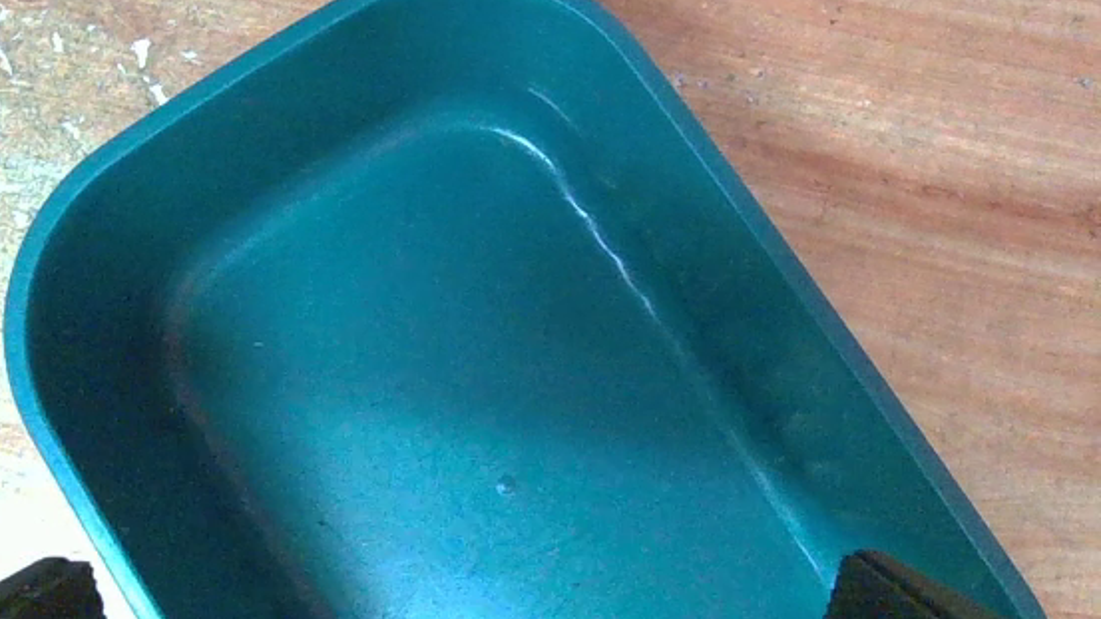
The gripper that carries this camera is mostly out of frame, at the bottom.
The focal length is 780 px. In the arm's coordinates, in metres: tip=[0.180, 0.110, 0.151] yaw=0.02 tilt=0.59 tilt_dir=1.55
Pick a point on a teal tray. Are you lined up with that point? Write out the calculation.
Teal tray: pixel (470, 446)
Where the gripper would land: (457, 490)
Offset right in the picture ≈ 0.003 m
Offset up in the picture ≈ 0.013 m
Picture right, in the arm's axes = (cos(yaw), sin(yaw)) = (cos(0.02), sin(0.02)) = (1.000, 0.020)
Picture up, in the arm's axes = (-sin(yaw), cos(yaw)) = (-0.020, 1.000)
Move = offset right × picture right + offset up × picture up = 0.003 × (1.000, 0.020) + 0.013 × (-0.020, 1.000) = (0.003, 0.013) m
New position = tip + move = (0.180, 0.110) + (0.003, 0.013) = (0.183, 0.123) m
Distance to move = √(0.003² + 0.013²) = 0.013 m
Lined up (within 0.02 m)? 0.013 < 0.02, so yes
